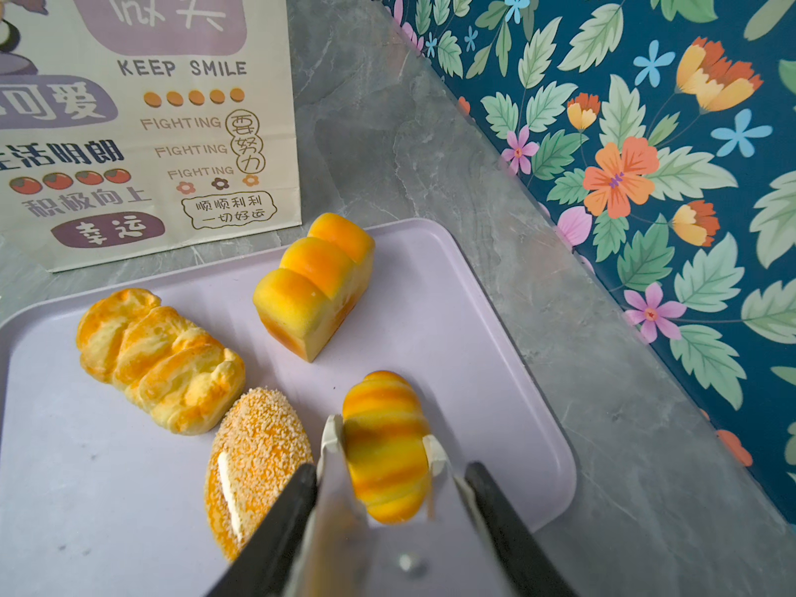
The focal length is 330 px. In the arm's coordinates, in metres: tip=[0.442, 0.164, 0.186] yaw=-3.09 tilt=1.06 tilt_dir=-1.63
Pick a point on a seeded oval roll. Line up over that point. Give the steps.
Seeded oval roll: at (254, 460)
Going straight down, the gripper lands at: (333, 509)
Offset right in the picture ~ -0.051 m
Offset up in the picture ~ 0.020 m
Picture right, in the arm's axes = (cos(yaw), sin(yaw)) = (cos(-3.09), sin(-3.09)) = (-0.999, -0.052)
Picture up, in the arm's axes = (-sin(yaw), cos(yaw)) = (0.052, -0.999)
Move = offset right * picture right + offset up * picture up = -0.051 * (-0.999, -0.052) + 0.020 * (0.052, -0.999) = (0.052, -0.017) m
Target = tip + move = (0.442, 0.164) + (0.052, -0.017) = (0.494, 0.147) m
Distance to move = sqrt(0.052**2 + (-0.017)**2) = 0.055 m
Lined up before the move (within 0.02 m)? 0.055 >= 0.02, so no
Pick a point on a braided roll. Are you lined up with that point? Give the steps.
Braided roll: at (157, 356)
Going straight down, the gripper lands at: (333, 509)
Offset right in the picture ~ -0.126 m
Offset up in the picture ~ 0.077 m
Picture right, in the arm's axes = (cos(yaw), sin(yaw)) = (cos(-3.09), sin(-3.09)) = (-0.999, -0.052)
Picture up, in the arm's axes = (-sin(yaw), cos(yaw)) = (0.052, -0.999)
Move = offset right * picture right + offset up * picture up = -0.126 * (-0.999, -0.052) + 0.077 * (0.052, -0.999) = (0.130, -0.070) m
Target = tip + move = (0.442, 0.164) + (0.130, -0.070) = (0.572, 0.094) m
Distance to move = sqrt(0.130**2 + (-0.070)**2) = 0.148 m
Lined up (within 0.02 m)? 0.148 >= 0.02, so no
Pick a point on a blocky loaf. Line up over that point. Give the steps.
Blocky loaf: at (311, 289)
Going straight down, the gripper lands at: (333, 509)
Offset right in the picture ~ -0.031 m
Offset up in the picture ~ 0.118 m
Picture right, in the arm's axes = (cos(yaw), sin(yaw)) = (cos(-3.09), sin(-3.09)) = (-0.999, -0.052)
Picture up, in the arm's axes = (-sin(yaw), cos(yaw)) = (0.052, -0.999)
Move = offset right * picture right + offset up * picture up = -0.031 * (-0.999, -0.052) + 0.118 * (0.052, -0.999) = (0.037, -0.116) m
Target = tip + move = (0.442, 0.164) + (0.037, -0.116) = (0.479, 0.048) m
Distance to move = sqrt(0.037**2 + (-0.116)**2) = 0.122 m
Lined up before the move (within 0.02 m)? 0.122 >= 0.02, so no
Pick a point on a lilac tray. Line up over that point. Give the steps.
Lilac tray: at (69, 492)
Going straight down, the gripper lands at: (333, 509)
Offset right in the picture ~ -0.168 m
Offset up in the picture ~ 0.006 m
Picture right, in the arm's axes = (cos(yaw), sin(yaw)) = (cos(-3.09), sin(-3.09)) = (-0.999, -0.052)
Picture up, in the arm's axes = (-sin(yaw), cos(yaw)) = (0.052, -0.999)
Move = offset right * picture right + offset up * picture up = -0.168 * (-0.999, -0.052) + 0.006 * (0.052, -0.999) = (0.168, 0.003) m
Target = tip + move = (0.442, 0.164) + (0.168, 0.003) = (0.610, 0.167) m
Distance to move = sqrt(0.168**2 + 0.003**2) = 0.168 m
Lined up before the move (within 0.02 m)? 0.168 >= 0.02, so no
